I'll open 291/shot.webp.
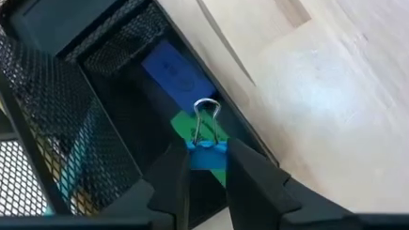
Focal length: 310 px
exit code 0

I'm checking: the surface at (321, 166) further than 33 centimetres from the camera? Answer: No.
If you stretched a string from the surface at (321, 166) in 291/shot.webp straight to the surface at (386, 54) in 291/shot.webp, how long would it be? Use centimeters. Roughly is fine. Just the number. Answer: 7
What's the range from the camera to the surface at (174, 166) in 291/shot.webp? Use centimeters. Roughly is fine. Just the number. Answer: 8
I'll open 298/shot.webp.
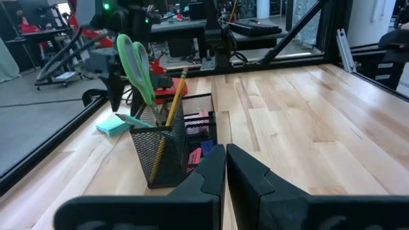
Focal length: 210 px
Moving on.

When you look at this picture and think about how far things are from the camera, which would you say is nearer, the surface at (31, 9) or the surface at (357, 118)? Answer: surface at (357, 118)
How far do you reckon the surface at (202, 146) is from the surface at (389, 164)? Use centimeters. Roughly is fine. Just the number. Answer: 27
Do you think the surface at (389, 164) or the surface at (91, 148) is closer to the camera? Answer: surface at (389, 164)
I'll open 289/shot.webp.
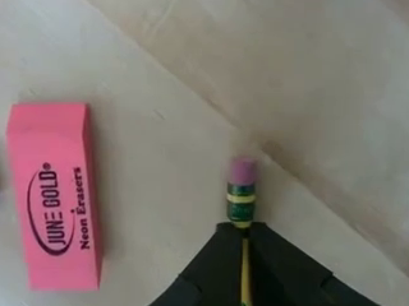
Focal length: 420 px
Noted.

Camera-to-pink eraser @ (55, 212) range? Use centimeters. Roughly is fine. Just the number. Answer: 10
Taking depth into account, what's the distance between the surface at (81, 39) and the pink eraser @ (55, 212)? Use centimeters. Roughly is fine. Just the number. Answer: 4
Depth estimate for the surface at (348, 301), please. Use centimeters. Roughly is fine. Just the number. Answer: 6
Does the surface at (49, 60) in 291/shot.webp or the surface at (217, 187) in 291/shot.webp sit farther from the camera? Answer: surface at (217, 187) in 291/shot.webp
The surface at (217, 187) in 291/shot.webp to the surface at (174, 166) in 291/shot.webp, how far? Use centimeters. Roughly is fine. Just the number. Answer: 9
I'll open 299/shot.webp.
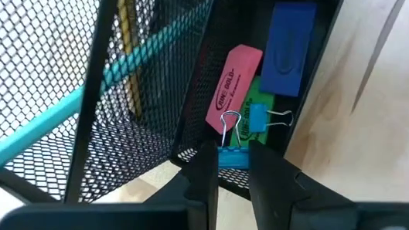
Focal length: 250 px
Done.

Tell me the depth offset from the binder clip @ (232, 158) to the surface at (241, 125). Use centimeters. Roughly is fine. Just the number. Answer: 4
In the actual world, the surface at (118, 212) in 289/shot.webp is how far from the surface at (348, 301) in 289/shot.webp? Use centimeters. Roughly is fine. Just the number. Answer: 6
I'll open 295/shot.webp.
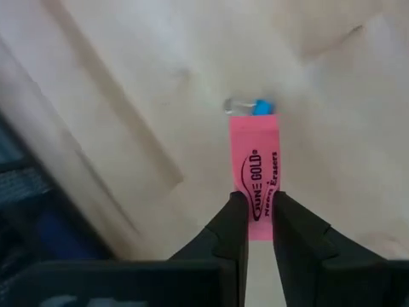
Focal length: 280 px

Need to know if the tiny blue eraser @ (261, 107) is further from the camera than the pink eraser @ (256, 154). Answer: Yes.
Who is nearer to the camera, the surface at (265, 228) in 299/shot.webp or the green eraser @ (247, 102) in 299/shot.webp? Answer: surface at (265, 228) in 299/shot.webp
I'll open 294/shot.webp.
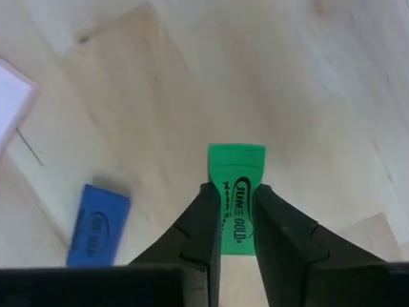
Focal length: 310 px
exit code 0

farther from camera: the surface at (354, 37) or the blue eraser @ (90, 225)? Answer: blue eraser @ (90, 225)
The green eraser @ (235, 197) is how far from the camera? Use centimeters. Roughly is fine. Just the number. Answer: 11
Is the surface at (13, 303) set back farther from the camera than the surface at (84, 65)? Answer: No.
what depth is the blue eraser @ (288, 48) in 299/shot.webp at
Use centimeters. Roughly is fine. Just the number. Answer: 13
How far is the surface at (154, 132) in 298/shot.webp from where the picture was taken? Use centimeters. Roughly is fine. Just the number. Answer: 26
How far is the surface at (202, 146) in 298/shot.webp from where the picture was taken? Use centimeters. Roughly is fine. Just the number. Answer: 34
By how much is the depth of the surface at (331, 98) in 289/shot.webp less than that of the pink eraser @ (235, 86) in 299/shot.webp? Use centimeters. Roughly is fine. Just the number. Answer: 5
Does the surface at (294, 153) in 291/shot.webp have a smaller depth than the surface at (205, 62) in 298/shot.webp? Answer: Yes.
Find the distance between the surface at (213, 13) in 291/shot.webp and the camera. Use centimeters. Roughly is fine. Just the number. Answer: 19
